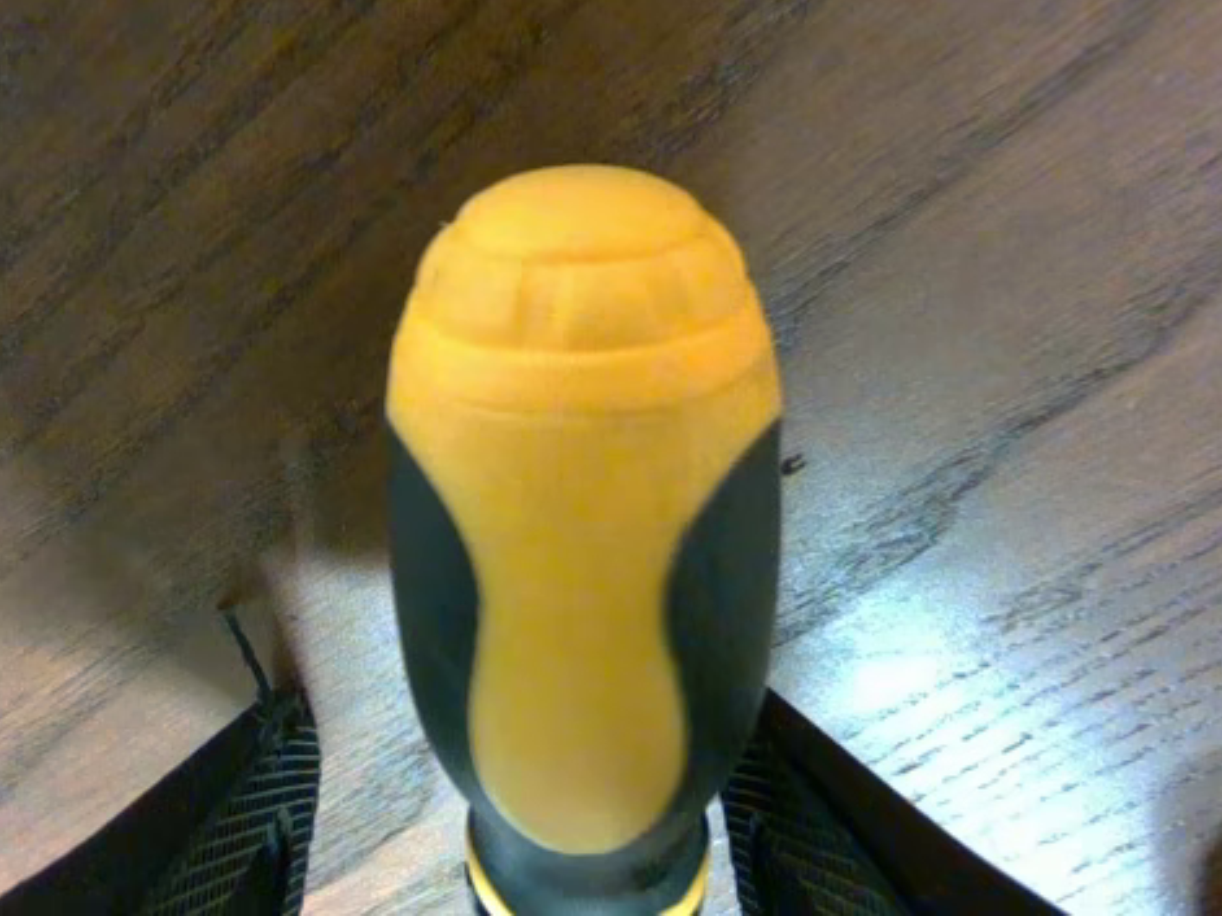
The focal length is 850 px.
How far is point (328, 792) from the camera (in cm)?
10.1
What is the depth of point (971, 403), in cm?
7.7
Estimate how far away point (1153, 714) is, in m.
0.094
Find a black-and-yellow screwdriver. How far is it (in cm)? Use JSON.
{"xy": [582, 367], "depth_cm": 6.0}
